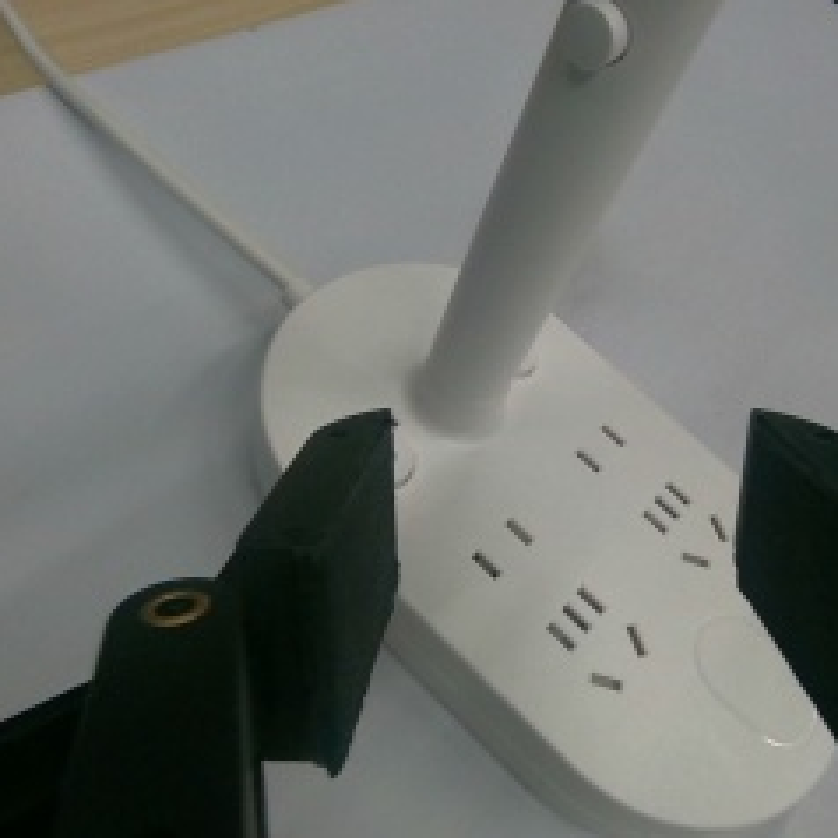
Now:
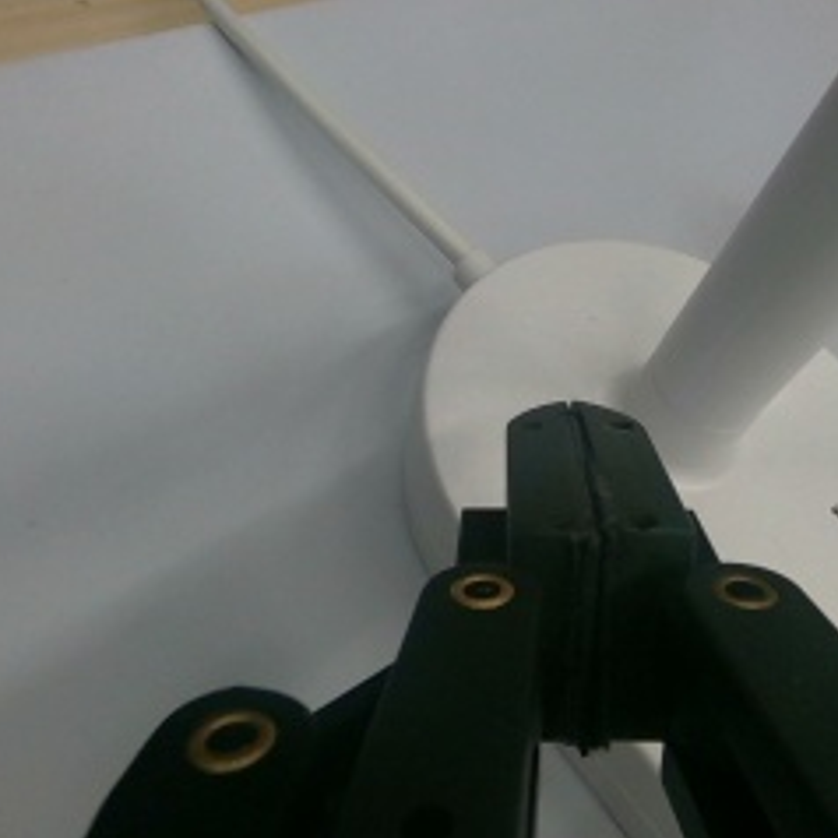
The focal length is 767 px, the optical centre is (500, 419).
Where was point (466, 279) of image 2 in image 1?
[290, 302]
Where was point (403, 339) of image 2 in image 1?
[245, 354]
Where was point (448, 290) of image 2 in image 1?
[278, 310]
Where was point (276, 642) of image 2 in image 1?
hidden
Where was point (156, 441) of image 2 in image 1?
[44, 456]
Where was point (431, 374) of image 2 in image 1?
[264, 382]
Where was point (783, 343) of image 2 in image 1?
[503, 341]
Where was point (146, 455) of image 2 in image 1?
[36, 468]
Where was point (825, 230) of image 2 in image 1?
[506, 268]
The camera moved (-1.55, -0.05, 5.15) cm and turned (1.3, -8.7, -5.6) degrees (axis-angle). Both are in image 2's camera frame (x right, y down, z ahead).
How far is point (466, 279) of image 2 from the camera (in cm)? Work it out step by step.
Match in image 1: (290, 302)
Lens distortion: small
Corrected for the turn = (290, 302) rotated by (-1.3, 8.7, 5.6) degrees = (422, 309)
Shift in x = 422 - 466 = -44 px
Pixels from centre = 422 - 500 = -78 px
Depth = (focal length × move right - pixels from centre × move ahead) / shift = (767 × (-1.55) - (-78) × 5.15) / (-44) = (-1188.85 - (-401.7)) / (-44) = -787.15 / (-44) = 17.9 cm
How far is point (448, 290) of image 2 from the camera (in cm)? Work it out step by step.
Match in image 1: (278, 310)
Lens distortion: small
Corrected for the turn = (278, 310) rotated by (-1.3, 8.7, 5.6) degrees = (410, 316)
Shift in x = 410 - 448 = -38 px
Pixels from centre = 410 - 500 = -90 px
Depth = (focal length × move right - pixels from centre × move ahead) / shift = (767 × (-1.55) - (-90) × 5.15) / (-38) = (-1188.85 - (-463.5)) / (-38) = -725.35 / (-38) = 19.1 cm
